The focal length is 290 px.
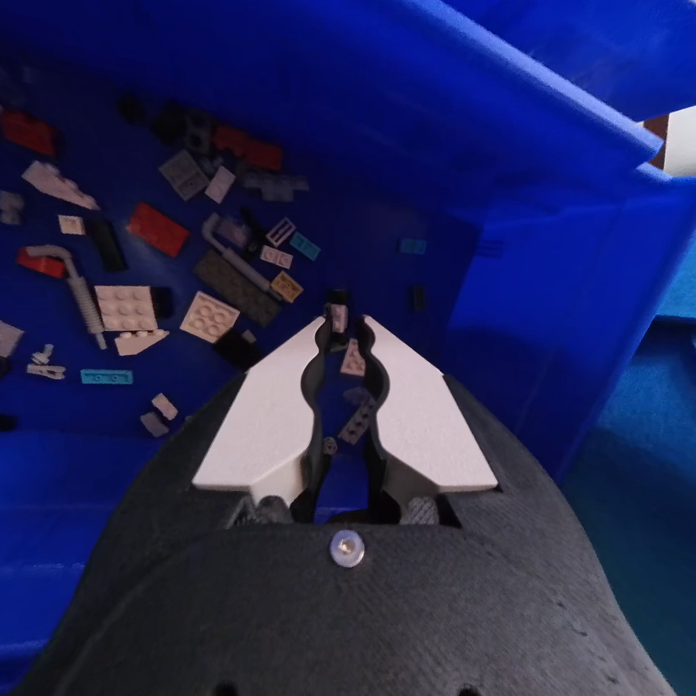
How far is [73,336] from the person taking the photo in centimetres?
15.7

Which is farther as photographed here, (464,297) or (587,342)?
(464,297)

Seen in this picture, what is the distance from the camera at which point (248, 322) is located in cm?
17.5

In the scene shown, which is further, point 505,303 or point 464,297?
point 464,297

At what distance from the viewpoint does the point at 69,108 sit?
0.419 feet

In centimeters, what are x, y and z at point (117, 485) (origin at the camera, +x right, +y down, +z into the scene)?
(-12.0, 7.2, 15.3)

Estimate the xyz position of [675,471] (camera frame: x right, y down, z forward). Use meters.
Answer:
(0.113, 0.043, 0.101)

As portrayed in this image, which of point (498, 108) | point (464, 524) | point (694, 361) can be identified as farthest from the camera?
point (694, 361)

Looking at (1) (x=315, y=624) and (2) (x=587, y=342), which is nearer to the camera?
(1) (x=315, y=624)

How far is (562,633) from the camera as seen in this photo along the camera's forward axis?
42 millimetres

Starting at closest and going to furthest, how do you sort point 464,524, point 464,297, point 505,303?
point 464,524 → point 505,303 → point 464,297

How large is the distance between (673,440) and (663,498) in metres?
0.02

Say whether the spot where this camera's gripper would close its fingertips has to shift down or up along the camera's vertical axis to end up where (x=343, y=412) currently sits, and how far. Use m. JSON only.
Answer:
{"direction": "down", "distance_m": 0.062}

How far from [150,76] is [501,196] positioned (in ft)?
0.52

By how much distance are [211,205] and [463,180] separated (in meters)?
0.13

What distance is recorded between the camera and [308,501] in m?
0.17

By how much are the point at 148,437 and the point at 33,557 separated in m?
0.07

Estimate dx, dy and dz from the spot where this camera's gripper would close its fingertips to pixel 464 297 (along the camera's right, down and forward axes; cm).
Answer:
(8.0, -1.9, 4.5)

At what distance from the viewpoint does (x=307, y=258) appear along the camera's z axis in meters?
0.17

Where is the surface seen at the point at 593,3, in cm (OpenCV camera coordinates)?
(6.9, -9.6, 8.1)

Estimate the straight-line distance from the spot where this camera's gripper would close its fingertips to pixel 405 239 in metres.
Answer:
0.07

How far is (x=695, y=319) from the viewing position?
0.387 feet

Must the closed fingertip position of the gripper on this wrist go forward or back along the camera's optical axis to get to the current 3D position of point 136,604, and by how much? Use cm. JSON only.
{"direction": "back", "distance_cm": 10.9}

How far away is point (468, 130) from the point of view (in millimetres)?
99

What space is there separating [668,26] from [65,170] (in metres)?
0.23

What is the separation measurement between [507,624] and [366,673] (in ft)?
0.07

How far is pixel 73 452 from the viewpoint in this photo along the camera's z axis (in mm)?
162
